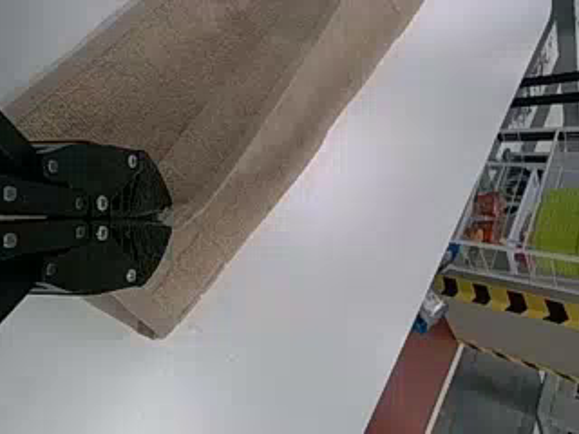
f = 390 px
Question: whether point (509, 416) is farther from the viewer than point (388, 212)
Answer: Yes.

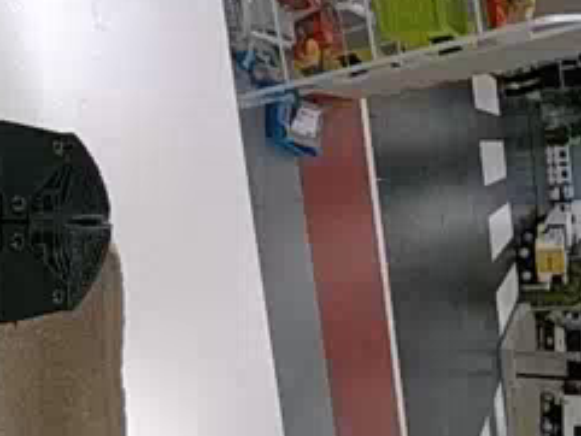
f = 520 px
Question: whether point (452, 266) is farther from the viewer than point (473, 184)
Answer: No.

